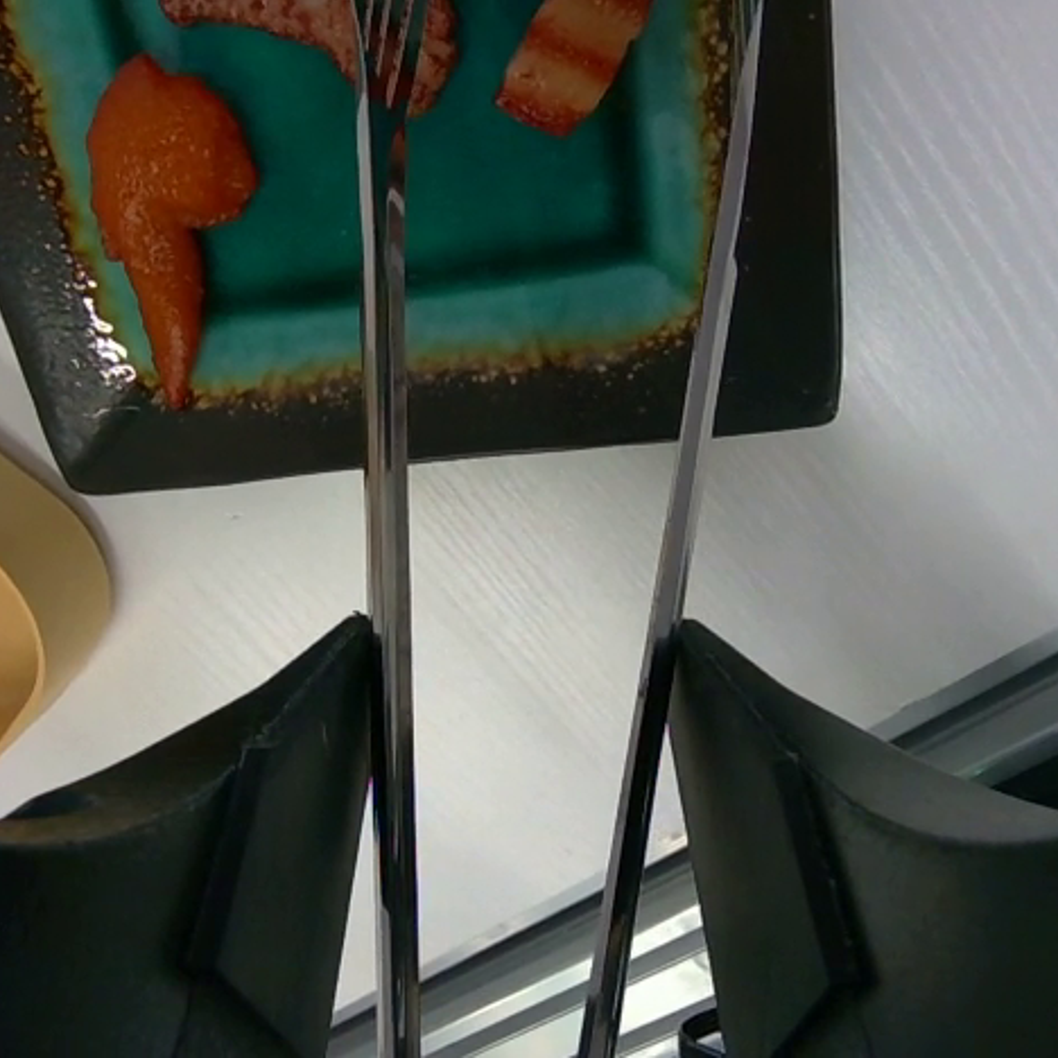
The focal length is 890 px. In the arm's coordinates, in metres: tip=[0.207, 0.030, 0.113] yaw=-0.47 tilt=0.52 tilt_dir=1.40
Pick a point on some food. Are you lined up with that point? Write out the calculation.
Food: pixel (584, 28)
Spot straight below the gripper: (587, 457)
Error right in the image ≈ 0.001 m
Error up in the image ≈ 0.102 m
Image right, in the arm's axes = (cos(yaw), sin(yaw)) = (cos(-0.47), sin(-0.47)) = (0.892, -0.453)
Image up, in the arm's axes = (-sin(yaw), cos(yaw)) = (0.453, 0.892)
Move = error right · image right + error up · image up = 0.001 · (0.892, -0.453) + 0.102 · (0.453, 0.892) = (0.047, 0.091) m
New position = tip + move = (0.207, 0.030) + (0.047, 0.091) = (0.254, 0.121) m
Length of the move = √(0.047² + 0.091²) = 0.102 m
Lined up (within 0.02 m)? 0.102 ≥ 0.02, so no
